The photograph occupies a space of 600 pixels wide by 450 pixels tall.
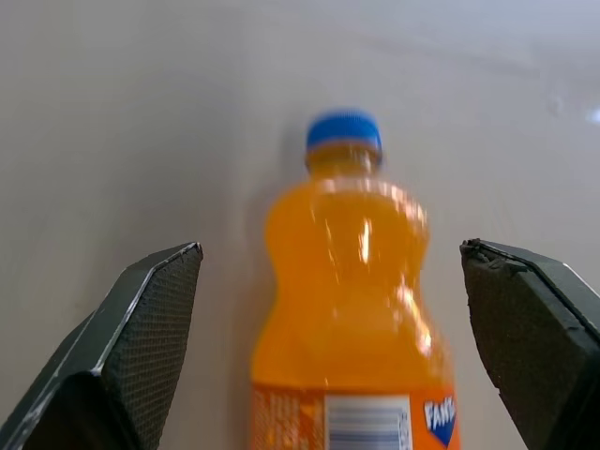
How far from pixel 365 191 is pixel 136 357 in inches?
3.33

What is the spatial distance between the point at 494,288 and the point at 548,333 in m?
0.02

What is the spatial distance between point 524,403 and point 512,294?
0.82 inches

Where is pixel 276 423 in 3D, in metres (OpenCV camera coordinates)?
(-0.005, 0.053, 0.099)

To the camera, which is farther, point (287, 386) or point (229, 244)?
point (229, 244)

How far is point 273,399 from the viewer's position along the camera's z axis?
0.10 metres

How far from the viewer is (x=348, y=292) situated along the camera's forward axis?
11.1 centimetres

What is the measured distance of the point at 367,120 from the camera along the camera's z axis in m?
0.15

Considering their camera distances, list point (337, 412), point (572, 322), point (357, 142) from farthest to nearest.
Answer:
point (357, 142), point (337, 412), point (572, 322)

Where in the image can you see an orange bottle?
[348, 309]

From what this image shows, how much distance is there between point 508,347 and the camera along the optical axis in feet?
0.25

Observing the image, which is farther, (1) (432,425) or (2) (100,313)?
(1) (432,425)

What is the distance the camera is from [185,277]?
91 millimetres

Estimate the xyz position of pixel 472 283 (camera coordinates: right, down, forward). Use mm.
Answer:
(45, 15, 92)

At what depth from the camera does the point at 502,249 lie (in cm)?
8.5

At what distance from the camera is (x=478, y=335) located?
0.292 ft

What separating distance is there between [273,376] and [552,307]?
0.232 feet

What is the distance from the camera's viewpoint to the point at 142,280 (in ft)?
0.23
